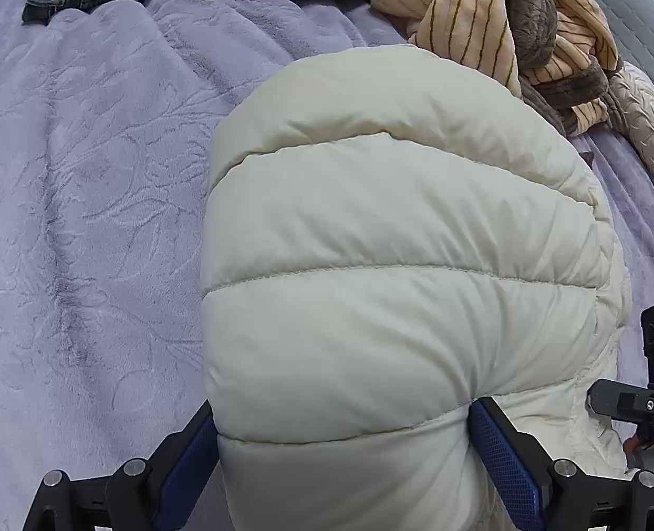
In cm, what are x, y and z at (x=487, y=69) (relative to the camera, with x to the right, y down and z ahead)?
(15.7, -21.0, 26.0)

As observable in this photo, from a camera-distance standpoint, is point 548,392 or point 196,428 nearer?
point 196,428

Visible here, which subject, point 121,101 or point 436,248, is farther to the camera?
point 121,101

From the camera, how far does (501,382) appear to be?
0.097m

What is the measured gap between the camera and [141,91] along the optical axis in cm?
16.5

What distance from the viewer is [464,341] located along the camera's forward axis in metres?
0.086

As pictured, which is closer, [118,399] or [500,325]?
[500,325]

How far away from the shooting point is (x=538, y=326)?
0.318ft

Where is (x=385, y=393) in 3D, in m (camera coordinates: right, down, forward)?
(0.015, 0.032, 0.076)

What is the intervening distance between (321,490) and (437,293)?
0.211 ft

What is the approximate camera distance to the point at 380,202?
3.38 inches

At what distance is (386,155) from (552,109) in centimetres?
32.6

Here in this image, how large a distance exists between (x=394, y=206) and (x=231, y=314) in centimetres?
5.3

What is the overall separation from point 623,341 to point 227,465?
1.507ft

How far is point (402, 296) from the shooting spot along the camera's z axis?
82mm

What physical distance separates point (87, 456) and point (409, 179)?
18.0cm

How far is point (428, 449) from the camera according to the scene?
79 millimetres

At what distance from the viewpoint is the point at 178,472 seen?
6.3 centimetres

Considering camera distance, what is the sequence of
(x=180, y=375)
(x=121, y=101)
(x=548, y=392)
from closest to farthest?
(x=548, y=392), (x=180, y=375), (x=121, y=101)

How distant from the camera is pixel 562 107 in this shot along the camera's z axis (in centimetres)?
31.5

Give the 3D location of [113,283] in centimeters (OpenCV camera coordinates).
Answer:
(-10.0, 0.5, 12.7)

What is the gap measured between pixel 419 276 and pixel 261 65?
21.6 cm

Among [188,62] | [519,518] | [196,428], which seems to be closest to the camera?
[519,518]
